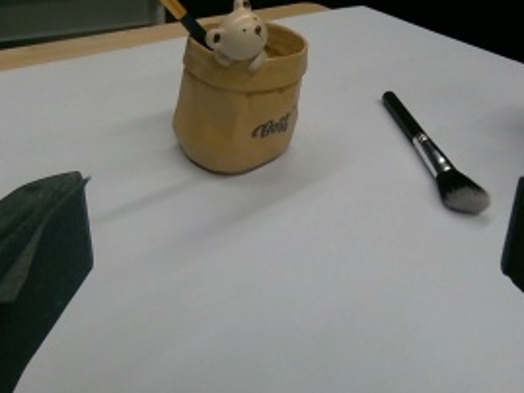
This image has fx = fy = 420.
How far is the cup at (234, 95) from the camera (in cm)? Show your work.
Actual size ≈ 7.5 cm
Edges: (180, 87), (297, 106)
Size in the image = sqrt((297 - 180)^2 + (106 - 87)^2) = 119 px
Depth = focal length * actual size / size in the image = 420 * 7.5 / 119 = 26.5 cm
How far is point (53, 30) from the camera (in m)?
1.573
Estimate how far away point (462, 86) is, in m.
0.434
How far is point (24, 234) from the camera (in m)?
0.070
